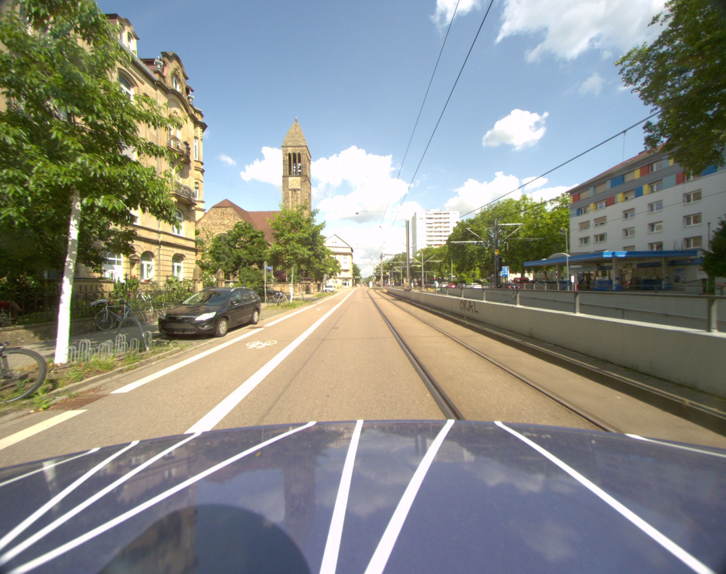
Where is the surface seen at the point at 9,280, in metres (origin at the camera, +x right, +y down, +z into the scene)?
(-13.20, -0.22, 9.87)

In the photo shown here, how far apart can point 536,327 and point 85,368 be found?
29.9 ft

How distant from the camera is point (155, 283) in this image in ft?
57.4

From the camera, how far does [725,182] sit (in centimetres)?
3056

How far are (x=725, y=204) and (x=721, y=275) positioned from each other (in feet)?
67.4

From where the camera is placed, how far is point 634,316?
39.2 ft

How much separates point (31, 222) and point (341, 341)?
7.60m

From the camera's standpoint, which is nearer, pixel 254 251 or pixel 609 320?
pixel 609 320

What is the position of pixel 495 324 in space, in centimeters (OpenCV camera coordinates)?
(399, 113, 817)

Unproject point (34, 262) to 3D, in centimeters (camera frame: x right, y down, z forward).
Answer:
(-878, -65, 707)

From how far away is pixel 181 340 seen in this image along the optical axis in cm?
853

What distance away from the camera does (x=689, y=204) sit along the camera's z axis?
3377cm

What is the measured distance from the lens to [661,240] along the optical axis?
3699cm

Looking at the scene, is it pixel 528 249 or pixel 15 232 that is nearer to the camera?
pixel 15 232

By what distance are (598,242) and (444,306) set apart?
50248 millimetres

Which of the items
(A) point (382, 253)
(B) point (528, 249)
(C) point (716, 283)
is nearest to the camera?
(C) point (716, 283)

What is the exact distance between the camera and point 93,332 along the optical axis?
8.65 meters

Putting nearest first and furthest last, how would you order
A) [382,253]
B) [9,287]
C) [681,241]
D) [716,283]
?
[9,287]
[716,283]
[681,241]
[382,253]

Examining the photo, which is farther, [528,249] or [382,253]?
[528,249]

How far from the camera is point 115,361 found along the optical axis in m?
5.65

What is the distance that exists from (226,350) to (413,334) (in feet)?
18.4

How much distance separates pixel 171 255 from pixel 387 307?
660 inches

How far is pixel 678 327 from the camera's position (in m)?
10.3
